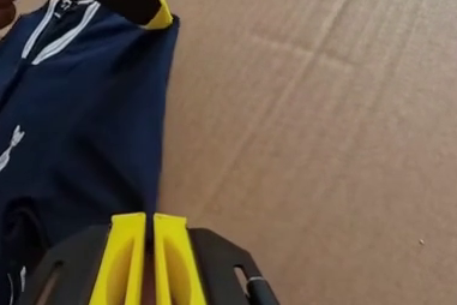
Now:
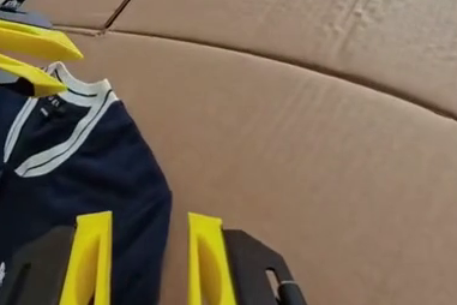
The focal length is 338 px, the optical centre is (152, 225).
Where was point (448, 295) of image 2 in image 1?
[398, 3]
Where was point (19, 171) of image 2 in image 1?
[35, 60]
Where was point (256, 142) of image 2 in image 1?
out of view
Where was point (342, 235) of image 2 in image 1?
out of view
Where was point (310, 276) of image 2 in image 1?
[279, 21]
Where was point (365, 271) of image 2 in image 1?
[323, 6]
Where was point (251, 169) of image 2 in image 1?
out of view
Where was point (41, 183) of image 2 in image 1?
[55, 57]
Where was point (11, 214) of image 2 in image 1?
[27, 90]
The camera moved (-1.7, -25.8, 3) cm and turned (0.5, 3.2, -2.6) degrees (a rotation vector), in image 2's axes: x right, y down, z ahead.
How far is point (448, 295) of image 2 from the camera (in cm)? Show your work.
Match in image 1: (398, 3)
Lens distortion: too large to triangulate
Depth ≈ 21.7 cm
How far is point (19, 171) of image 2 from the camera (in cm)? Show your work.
Match in image 1: (35, 60)
Lens distortion: too large to triangulate
Depth ≈ 61.8 cm
